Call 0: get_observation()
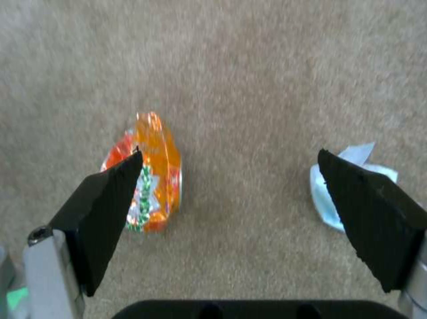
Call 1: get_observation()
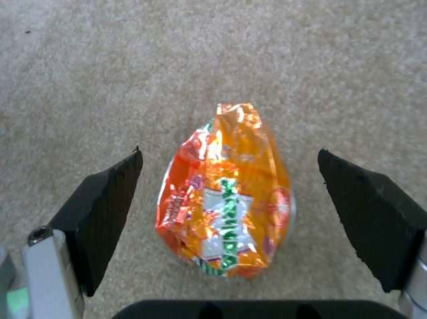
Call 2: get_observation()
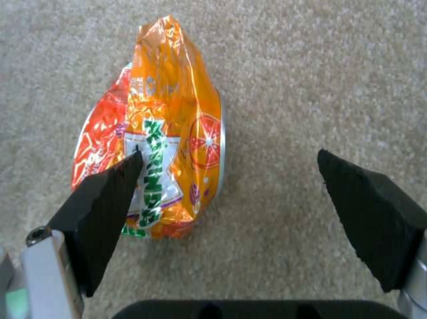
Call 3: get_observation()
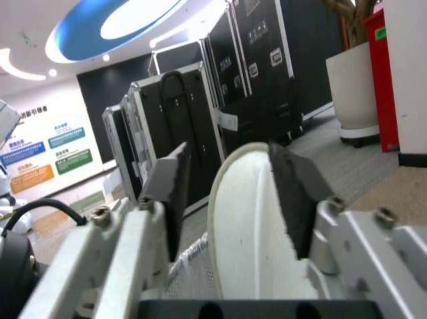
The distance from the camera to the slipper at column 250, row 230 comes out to 18.5cm.
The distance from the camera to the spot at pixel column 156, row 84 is 138.2cm.
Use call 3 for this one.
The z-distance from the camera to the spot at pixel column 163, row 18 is 553.2cm.
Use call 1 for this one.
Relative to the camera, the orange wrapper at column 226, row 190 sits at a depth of 14.8cm.
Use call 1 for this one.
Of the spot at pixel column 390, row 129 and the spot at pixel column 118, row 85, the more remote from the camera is the spot at pixel column 118, row 85.
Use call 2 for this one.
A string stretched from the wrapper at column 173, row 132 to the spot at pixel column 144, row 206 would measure 3.3cm.
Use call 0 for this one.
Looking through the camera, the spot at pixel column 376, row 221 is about 8.3cm away.
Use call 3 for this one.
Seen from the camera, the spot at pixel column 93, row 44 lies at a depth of 560.8cm.
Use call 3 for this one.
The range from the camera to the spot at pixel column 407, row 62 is 95.7cm.
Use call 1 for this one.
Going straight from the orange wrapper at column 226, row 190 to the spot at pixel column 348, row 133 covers 12.3cm.
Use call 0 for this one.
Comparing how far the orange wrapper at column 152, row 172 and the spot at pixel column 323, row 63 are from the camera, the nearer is the orange wrapper at column 152, row 172.
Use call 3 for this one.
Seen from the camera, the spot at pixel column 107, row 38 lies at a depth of 552.5cm.
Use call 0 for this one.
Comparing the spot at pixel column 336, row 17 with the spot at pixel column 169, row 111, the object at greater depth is the spot at pixel column 336, row 17.
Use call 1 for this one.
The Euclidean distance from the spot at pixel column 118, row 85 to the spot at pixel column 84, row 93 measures 3.7cm.
